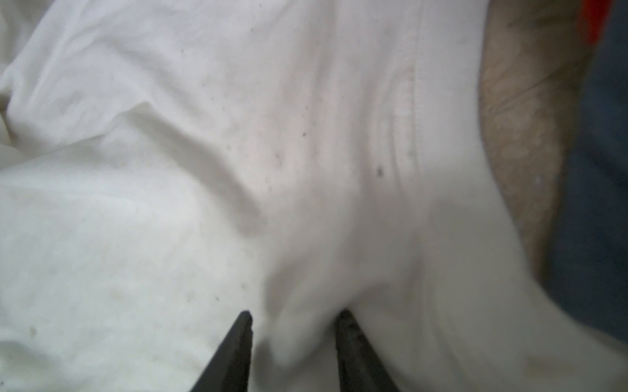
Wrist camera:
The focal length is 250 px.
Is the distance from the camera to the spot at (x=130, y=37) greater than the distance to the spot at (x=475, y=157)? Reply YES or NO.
YES.

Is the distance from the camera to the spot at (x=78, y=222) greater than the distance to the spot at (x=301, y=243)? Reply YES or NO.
YES.

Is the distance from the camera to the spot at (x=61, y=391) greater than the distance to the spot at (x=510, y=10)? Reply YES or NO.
YES.

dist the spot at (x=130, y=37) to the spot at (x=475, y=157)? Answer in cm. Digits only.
19.9

